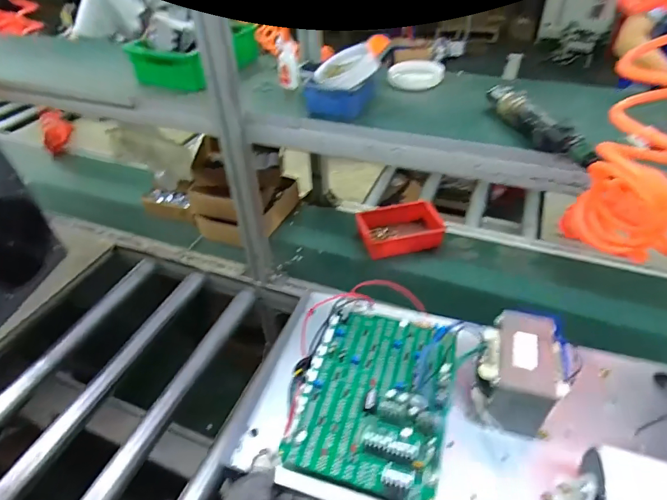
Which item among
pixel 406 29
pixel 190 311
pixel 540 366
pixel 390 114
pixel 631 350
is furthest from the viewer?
pixel 406 29

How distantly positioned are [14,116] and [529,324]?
1.70 m

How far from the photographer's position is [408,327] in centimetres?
54.5

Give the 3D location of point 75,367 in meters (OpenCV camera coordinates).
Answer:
(-0.703, 0.321, 1.166)

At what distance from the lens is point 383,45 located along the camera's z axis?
4.014 feet

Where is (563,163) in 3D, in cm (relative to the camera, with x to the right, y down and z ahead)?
(32.3, -12.1, 60.1)

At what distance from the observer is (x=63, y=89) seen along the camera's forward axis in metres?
1.56

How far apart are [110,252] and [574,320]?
1103 millimetres

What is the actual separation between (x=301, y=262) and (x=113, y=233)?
525mm

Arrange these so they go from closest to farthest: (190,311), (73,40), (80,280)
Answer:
(80,280) < (190,311) < (73,40)

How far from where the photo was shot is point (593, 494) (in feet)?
1.20

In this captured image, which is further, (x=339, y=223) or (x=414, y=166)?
(x=339, y=223)

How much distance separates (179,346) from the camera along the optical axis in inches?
43.90

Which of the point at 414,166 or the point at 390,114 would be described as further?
the point at 390,114

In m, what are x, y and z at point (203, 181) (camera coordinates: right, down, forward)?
(-0.325, -0.170, 1.064)

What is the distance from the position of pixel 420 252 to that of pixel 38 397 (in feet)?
3.24

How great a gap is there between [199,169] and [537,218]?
87.8cm

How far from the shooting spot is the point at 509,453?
0.44 meters

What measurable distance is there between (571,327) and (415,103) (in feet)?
1.90

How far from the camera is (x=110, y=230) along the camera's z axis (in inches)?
46.00

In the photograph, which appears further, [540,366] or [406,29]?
[406,29]

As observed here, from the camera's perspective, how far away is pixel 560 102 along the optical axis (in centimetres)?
71.3

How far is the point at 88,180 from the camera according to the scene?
1.54m
